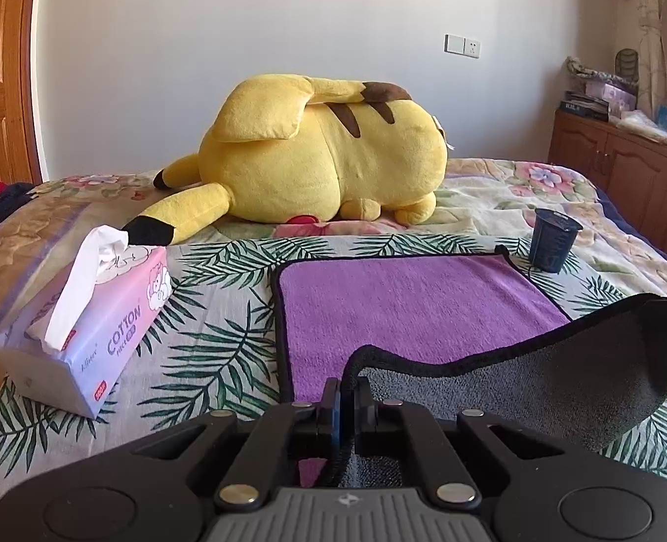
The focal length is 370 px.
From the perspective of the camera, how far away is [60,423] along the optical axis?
185 mm

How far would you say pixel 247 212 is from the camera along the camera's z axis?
49.1cm

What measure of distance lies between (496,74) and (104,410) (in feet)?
5.931

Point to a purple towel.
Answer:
[411, 300]

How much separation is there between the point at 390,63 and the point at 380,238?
1.246 meters

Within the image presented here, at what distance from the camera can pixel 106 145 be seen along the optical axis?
4.374 ft

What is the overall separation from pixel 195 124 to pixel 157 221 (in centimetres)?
118.1

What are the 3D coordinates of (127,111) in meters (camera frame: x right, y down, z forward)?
(-0.879, -0.695, 1.282)

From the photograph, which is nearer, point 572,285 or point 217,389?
point 217,389

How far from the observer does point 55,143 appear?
125.8 cm

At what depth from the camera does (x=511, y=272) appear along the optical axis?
38.8 cm

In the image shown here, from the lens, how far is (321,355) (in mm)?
259

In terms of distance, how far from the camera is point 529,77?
1.411 metres

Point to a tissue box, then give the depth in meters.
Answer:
(95, 325), 0.203 meters

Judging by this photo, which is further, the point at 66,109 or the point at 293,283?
the point at 66,109

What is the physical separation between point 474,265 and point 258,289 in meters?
0.237

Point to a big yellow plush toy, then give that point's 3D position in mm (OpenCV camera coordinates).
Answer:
[327,157], at (-9, -162, 506)

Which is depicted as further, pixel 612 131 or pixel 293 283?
pixel 612 131

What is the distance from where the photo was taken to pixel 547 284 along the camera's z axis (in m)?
0.385

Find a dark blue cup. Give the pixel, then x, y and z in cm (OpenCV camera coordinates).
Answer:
[555, 247], at (27.0, -3.4, 39.1)

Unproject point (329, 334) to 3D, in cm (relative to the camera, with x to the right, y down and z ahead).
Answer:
(-0.3, 4.9, 28.2)
